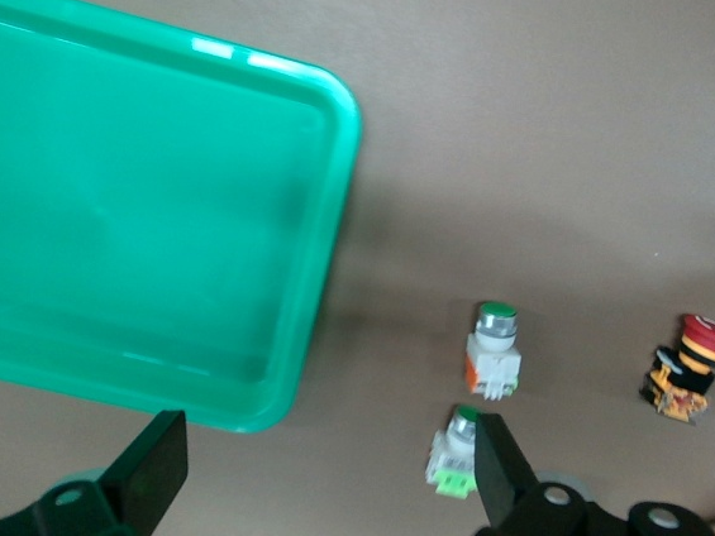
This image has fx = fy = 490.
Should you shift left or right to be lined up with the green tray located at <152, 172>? Hmm, left.
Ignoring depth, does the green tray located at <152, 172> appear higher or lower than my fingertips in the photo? In the photo, the green tray located at <152, 172> appears higher than the fingertips.
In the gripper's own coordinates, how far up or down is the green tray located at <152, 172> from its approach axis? It's 92 mm up in the gripper's frame.
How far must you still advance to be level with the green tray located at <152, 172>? 185 mm or so.
